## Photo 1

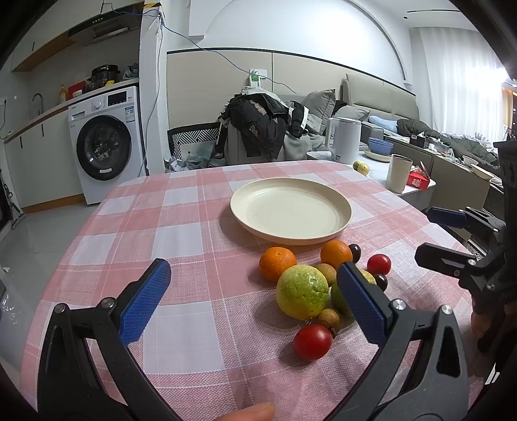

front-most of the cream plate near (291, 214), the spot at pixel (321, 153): the cream plate near (291, 214)
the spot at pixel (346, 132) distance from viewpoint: 95.0 cm
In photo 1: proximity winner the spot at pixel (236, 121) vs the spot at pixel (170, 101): the spot at pixel (236, 121)
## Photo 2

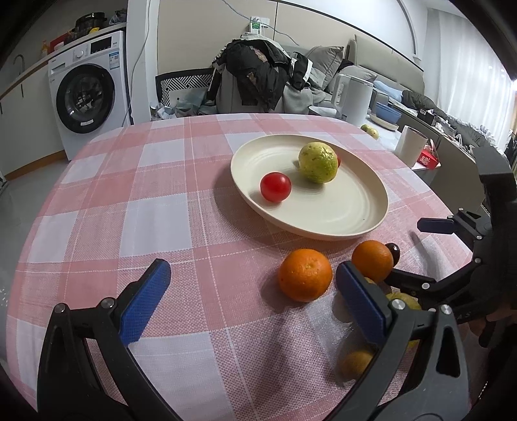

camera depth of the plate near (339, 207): 24.8 cm
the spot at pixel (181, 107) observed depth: 159.6 cm
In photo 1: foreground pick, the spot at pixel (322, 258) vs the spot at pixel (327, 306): the spot at pixel (327, 306)
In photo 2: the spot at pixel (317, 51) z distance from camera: 134.2 cm
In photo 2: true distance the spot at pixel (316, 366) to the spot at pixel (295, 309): 5.6 cm
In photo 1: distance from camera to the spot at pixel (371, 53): 194.6 cm
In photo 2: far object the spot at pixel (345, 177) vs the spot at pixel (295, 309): the spot at pixel (345, 177)
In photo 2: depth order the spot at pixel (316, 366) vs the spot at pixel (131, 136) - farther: the spot at pixel (131, 136)
